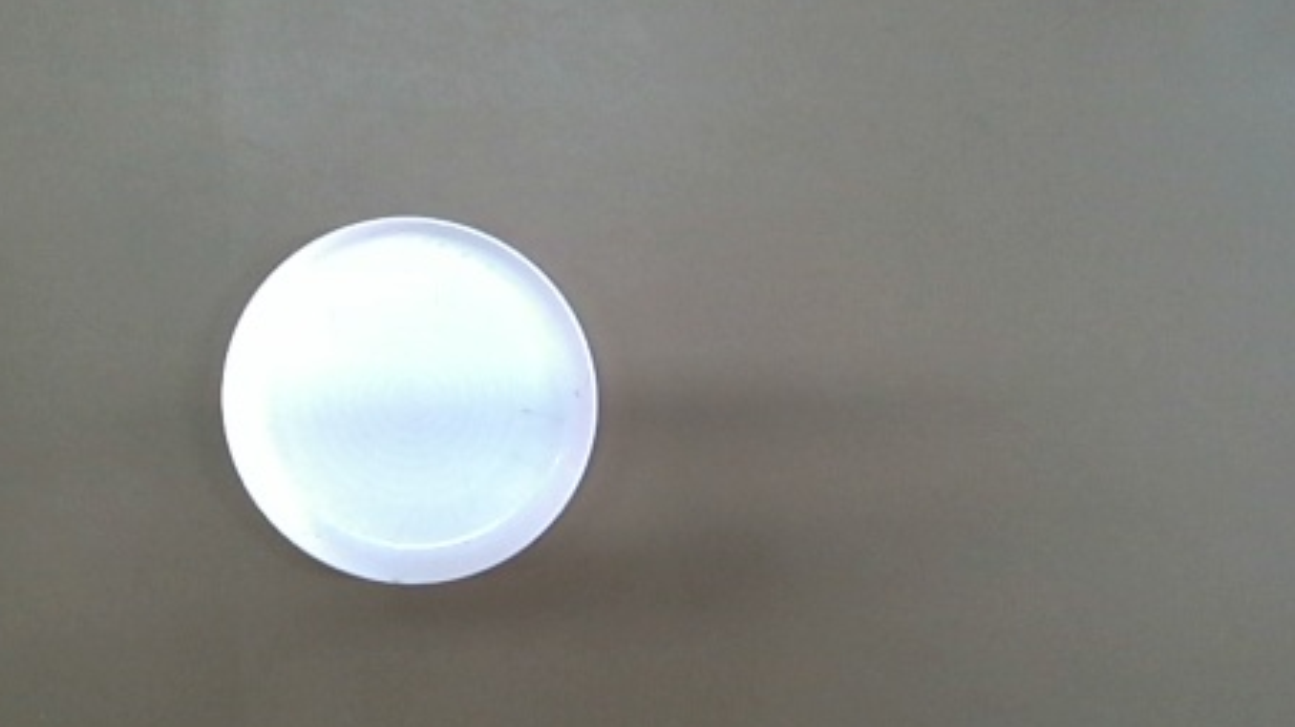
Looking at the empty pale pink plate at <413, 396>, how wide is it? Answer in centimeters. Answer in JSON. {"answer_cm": 19}
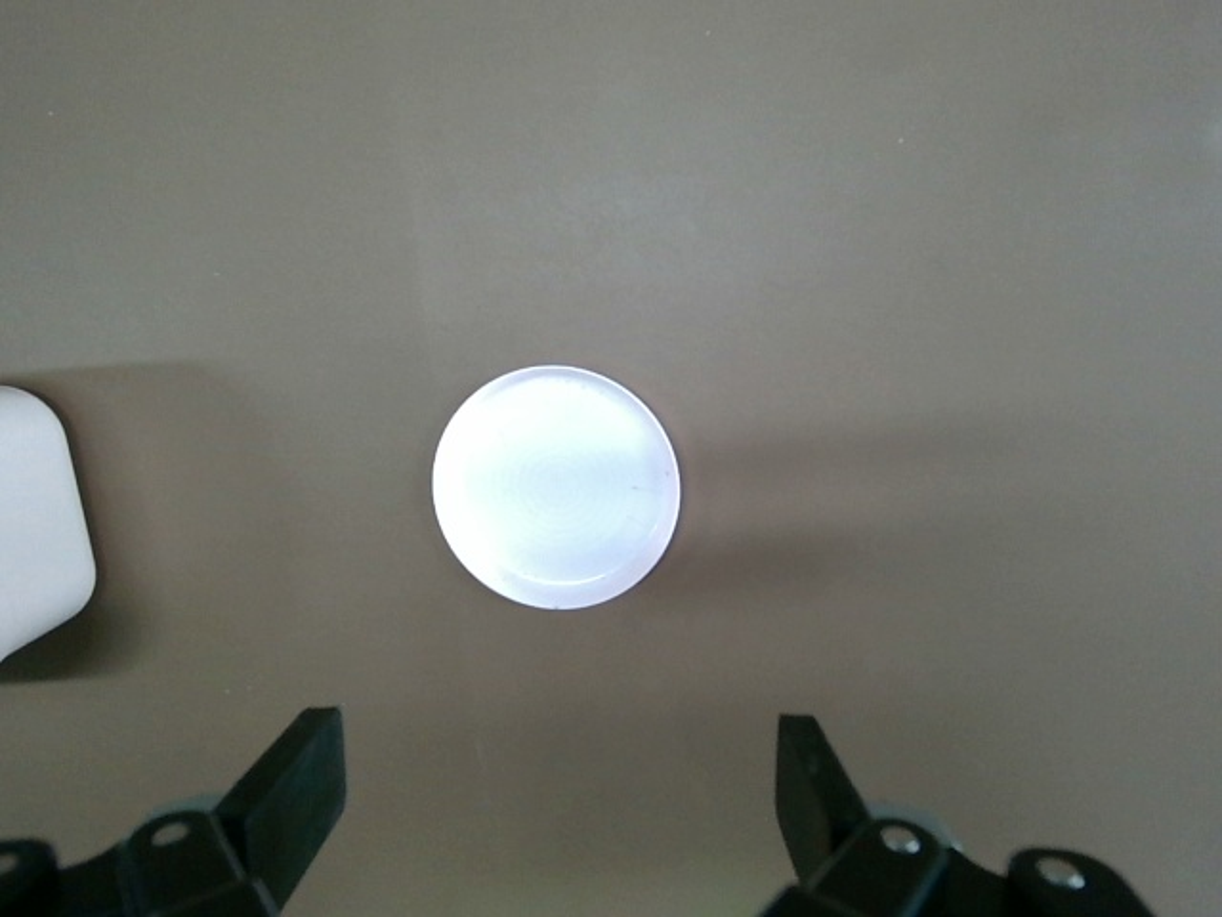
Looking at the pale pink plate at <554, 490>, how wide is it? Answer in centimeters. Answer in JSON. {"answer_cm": 19}
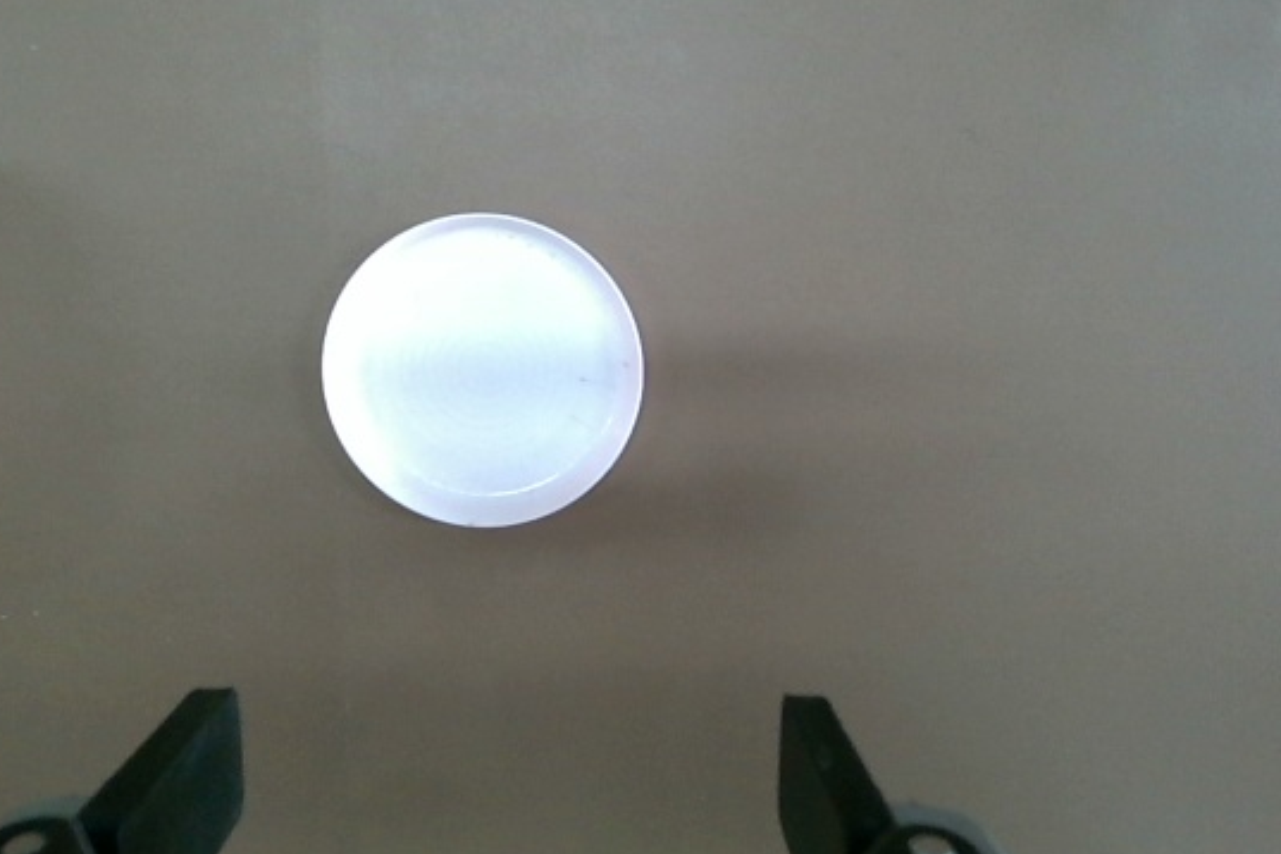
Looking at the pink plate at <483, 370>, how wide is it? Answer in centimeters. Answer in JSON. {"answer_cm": 19}
